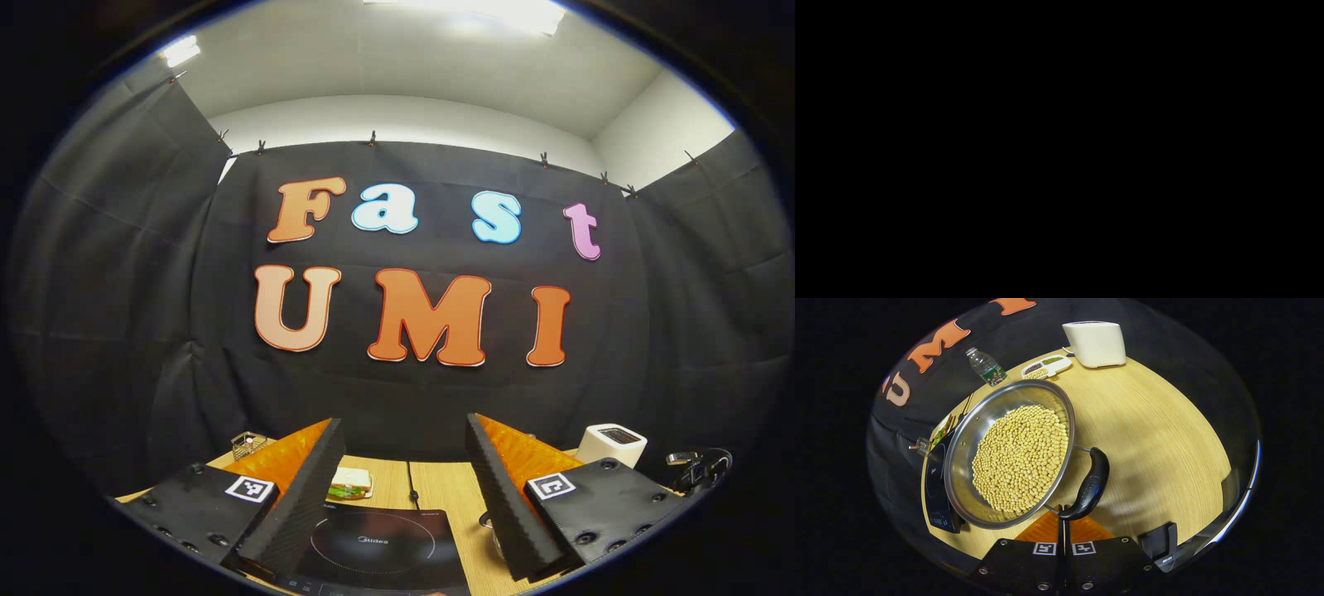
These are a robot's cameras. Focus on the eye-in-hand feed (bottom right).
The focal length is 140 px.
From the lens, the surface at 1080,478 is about 0.170m away.
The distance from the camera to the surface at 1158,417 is 0.155m.
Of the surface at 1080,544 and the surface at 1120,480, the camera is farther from the surface at 1120,480.
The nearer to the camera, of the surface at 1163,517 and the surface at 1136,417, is the surface at 1163,517.
